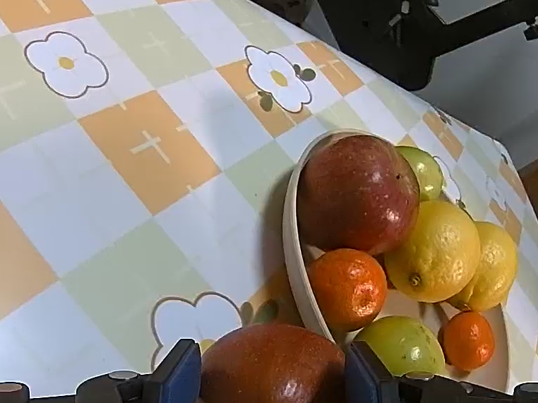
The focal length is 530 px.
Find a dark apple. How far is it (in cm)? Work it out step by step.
Pixel: (358, 193)
Edge pixels: (354, 248), (362, 135)
Size in pixels = √((362 − 354)² + (248 − 135)²) = 113 px
Actual size ≈ 5.5 cm
Distance = focal length × actual size ÷ size in pixels = 530 × 5.5 ÷ 113 = 25.8 cm
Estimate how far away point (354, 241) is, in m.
0.247
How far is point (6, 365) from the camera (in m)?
0.153
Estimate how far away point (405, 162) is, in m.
0.265
